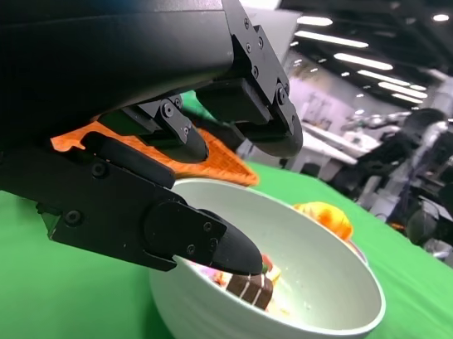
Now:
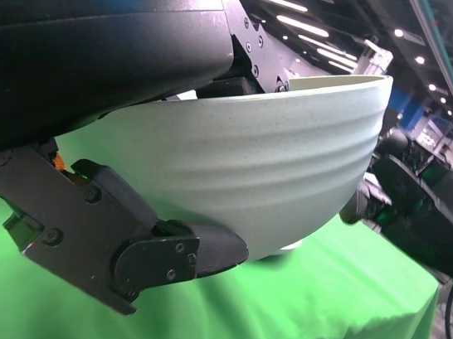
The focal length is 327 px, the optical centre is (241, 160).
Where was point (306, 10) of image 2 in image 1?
[365, 46]
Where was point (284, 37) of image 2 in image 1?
[344, 74]
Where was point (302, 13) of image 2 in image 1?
[361, 49]
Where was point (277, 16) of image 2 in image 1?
[335, 55]
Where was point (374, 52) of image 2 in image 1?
[442, 81]
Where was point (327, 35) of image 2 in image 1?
[389, 68]
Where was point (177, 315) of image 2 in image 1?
hidden
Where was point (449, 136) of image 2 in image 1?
out of view
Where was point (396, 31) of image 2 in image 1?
out of view
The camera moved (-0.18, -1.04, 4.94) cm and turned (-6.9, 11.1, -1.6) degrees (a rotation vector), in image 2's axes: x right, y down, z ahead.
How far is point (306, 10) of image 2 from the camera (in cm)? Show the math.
Same point in image 1: (365, 46)
Lens distortion: small
Corrected for the turn = (365, 46) rotated by (6.9, -11.1, 1.6) degrees = (304, 10)
Disparity in x = 304 - 306 = -2 px, too small to triangulate
Depth ≈ 554.1 cm
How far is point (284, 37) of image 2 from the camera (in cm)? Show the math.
Same point in image 1: (344, 74)
Lens distortion: small
Corrected for the turn = (344, 74) rotated by (6.9, -11.1, 1.6) degrees = (283, 37)
Disparity in x = 283 - 284 = -1 px, too small to triangulate
Depth ≈ 586.6 cm
